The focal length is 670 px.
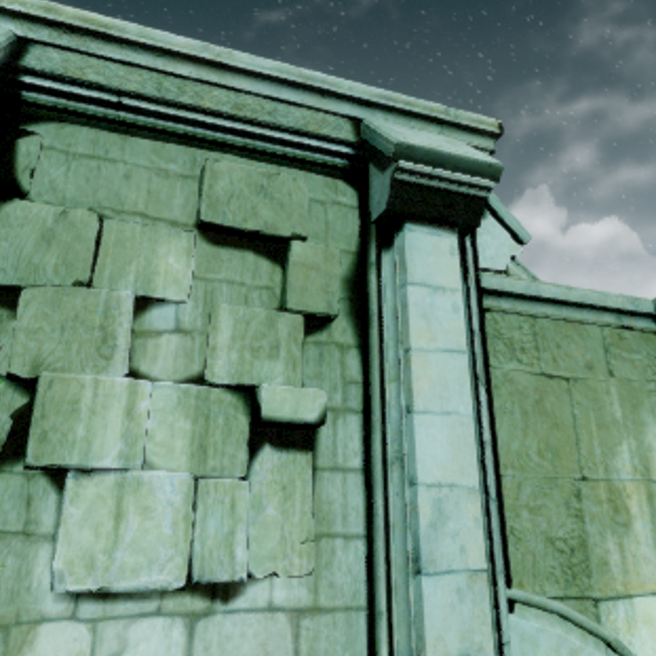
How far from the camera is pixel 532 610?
5.18 metres

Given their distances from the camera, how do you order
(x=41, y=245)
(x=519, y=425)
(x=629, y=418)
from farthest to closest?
1. (x=629, y=418)
2. (x=519, y=425)
3. (x=41, y=245)

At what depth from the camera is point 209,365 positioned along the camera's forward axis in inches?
177

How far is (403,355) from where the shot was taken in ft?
15.7

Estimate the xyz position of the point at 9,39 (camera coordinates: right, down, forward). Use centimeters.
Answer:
(-204, -187, 419)

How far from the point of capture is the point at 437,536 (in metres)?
4.43

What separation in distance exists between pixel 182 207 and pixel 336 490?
2217mm

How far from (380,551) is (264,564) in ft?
2.34

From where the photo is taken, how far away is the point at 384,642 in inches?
170

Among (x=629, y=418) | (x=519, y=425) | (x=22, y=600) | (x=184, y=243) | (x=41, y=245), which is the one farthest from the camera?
(x=629, y=418)

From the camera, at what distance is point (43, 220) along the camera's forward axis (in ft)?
14.4

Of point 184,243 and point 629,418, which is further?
point 629,418

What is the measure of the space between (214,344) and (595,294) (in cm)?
375

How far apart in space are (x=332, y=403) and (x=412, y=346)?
26.9 inches

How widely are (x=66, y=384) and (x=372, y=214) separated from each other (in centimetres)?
242

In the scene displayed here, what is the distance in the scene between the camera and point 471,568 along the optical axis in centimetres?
446

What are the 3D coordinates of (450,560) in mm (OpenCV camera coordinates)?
(769, 1390, 4422)

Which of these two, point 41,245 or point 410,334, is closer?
point 41,245

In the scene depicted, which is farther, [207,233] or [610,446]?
[610,446]

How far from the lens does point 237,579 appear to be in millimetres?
4172

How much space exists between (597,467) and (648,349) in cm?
141

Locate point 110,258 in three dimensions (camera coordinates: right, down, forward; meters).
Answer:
(-1.42, -0.49, 4.51)

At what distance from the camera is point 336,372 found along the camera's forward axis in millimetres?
4914
